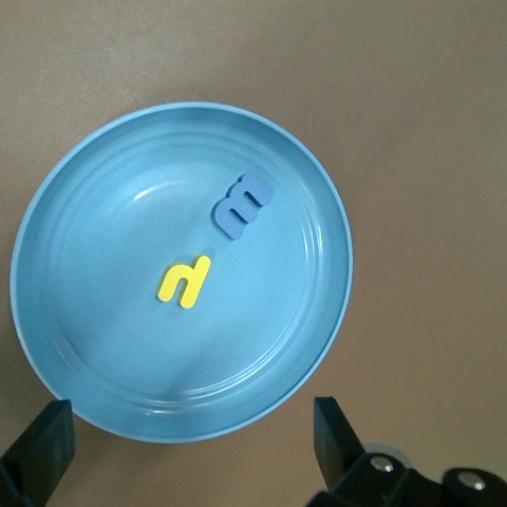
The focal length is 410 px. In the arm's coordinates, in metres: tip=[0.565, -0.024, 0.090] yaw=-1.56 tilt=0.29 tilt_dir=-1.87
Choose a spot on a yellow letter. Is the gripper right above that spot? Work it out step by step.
Yellow letter: at (190, 279)
Spot straight below the gripper: (161, 325)
Offset right in the image ≈ 0.018 m
Offset up in the image ≈ 0.029 m
Image right, in the arm's axes = (cos(yaw), sin(yaw)) = (cos(-1.56), sin(-1.56)) = (0.011, -1.000)
Image up, in the arm's axes = (-sin(yaw), cos(yaw)) = (1.000, 0.011)
Move = offset right * image right + offset up * image up = 0.018 * (0.011, -1.000) + 0.029 * (1.000, 0.011) = (0.029, -0.018) m
Target = tip + move = (0.565, -0.024) + (0.029, -0.018) = (0.594, -0.042) m
Distance to move = sqrt(0.029^2 + (-0.018)^2) = 0.034 m
Lined up (within 0.02 m)? 0.034 >= 0.02, so no
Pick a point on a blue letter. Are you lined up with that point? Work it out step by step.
Blue letter: at (240, 204)
Spot straight below the gripper: (161, 325)
Offset right in the image ≈ 0.050 m
Offset up in the image ≈ 0.071 m
Image right, in the arm's axes = (cos(yaw), sin(yaw)) = (cos(-1.56), sin(-1.56)) = (0.011, -1.000)
Image up, in the arm's axes = (-sin(yaw), cos(yaw)) = (1.000, 0.011)
Move = offset right * image right + offset up * image up = 0.050 * (0.011, -1.000) + 0.071 * (1.000, 0.011) = (0.072, -0.049) m
Target = tip + move = (0.565, -0.024) + (0.072, -0.049) = (0.637, -0.073) m
Distance to move = sqrt(0.072^2 + (-0.049)^2) = 0.087 m
Lined up (within 0.02 m)? 0.087 >= 0.02, so no
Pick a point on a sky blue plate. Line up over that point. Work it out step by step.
Sky blue plate: at (40, 317)
Spot straight below the gripper: (161, 325)
Offset right in the image ≈ -0.065 m
Offset up in the image ≈ 0.017 m
Image right, in the arm's axes = (cos(yaw), sin(yaw)) = (cos(-1.56), sin(-1.56)) = (0.011, -1.000)
Image up, in the arm's axes = (-sin(yaw), cos(yaw)) = (1.000, 0.011)
Move = offset right * image right + offset up * image up = -0.065 * (0.011, -1.000) + 0.017 * (1.000, 0.011) = (0.016, 0.065) m
Target = tip + move = (0.565, -0.024) + (0.016, 0.065) = (0.581, 0.041) m
Distance to move = sqrt(0.016^2 + 0.065^2) = 0.067 m
Lined up to begin with (within 0.02 m)? 0.067 >= 0.02, so no
